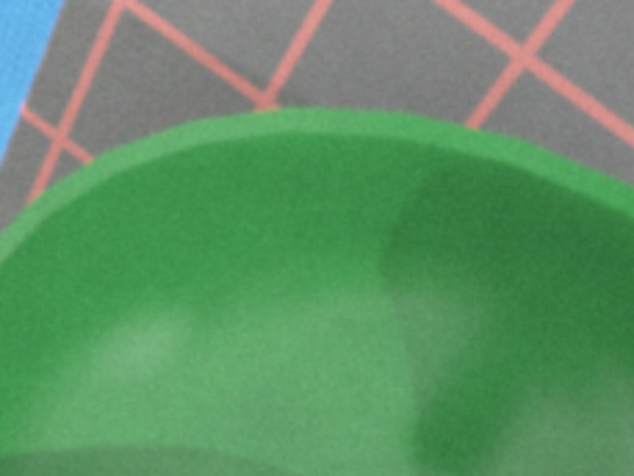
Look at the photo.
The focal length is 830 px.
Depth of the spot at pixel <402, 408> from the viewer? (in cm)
16.2
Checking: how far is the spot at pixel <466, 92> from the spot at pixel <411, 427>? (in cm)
6.6
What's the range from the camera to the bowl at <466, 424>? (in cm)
15.8
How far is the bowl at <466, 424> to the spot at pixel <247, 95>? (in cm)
7.5
